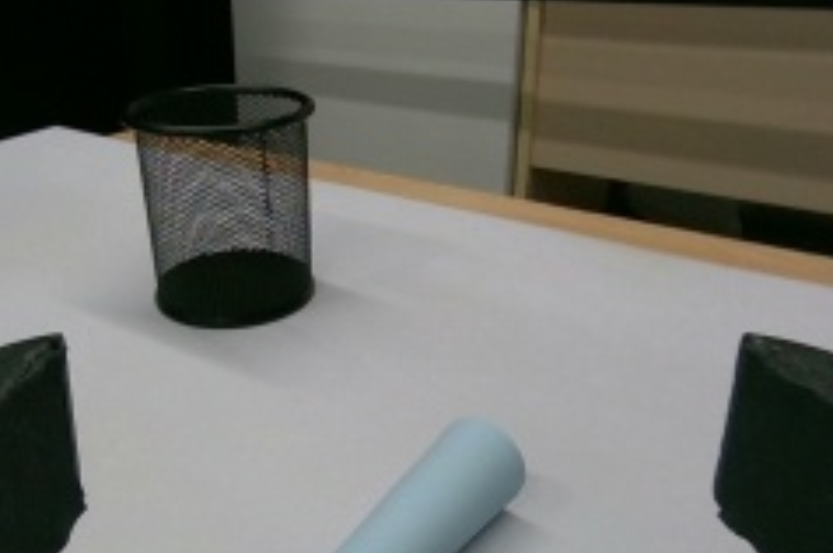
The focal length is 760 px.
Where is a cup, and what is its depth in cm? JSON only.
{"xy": [222, 134], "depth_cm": 32.3}
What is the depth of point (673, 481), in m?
0.261
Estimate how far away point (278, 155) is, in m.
0.341
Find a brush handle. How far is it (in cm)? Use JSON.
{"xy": [460, 488], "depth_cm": 23.1}
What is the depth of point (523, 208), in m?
0.558
